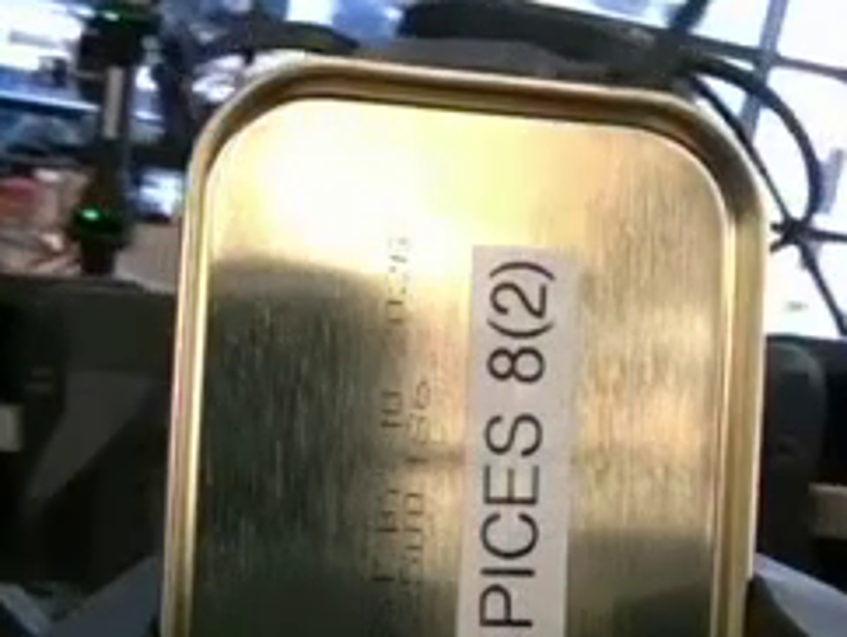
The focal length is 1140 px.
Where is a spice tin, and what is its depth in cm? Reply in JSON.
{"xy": [463, 481], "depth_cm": 8.9}
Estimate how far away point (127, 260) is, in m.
1.713
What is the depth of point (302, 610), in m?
0.089
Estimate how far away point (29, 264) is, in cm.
168.7
